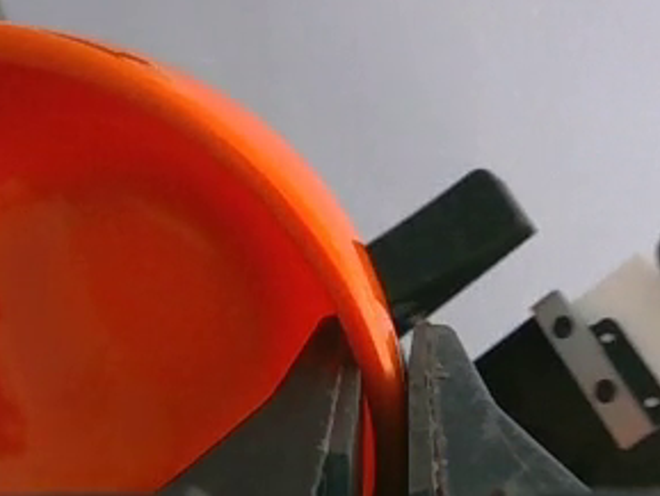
Q1. Camera distance of the point at (380, 398) (cm)? A rough figure will do.
A1. 12 centimetres

Q2. Camera distance of the point at (355, 405) (cm)? A rough figure will do.
A2. 11 centimetres

Q3. Camera distance of the point at (188, 442) (cm)? A rough figure will do.
A3. 16 centimetres

Q4. Camera distance of the point at (572, 115) (cm)? A rough figure will do.
A4. 75 centimetres

Q5. Camera distance of the point at (432, 350) (cm)? A rough figure will do.
A5. 12 centimetres

Q6. Camera distance of the point at (7, 158) (cm)? A rough figure will do.
A6. 15 centimetres

Q7. Work out how far the point at (101, 156) is from the camera's viewpoint. Use cm. A rough figure will do.
A7. 15 centimetres

Q8. Now find how far the point at (7, 158) is from the point at (572, 115). Use cm. A rough figure will do.
A8. 65 centimetres

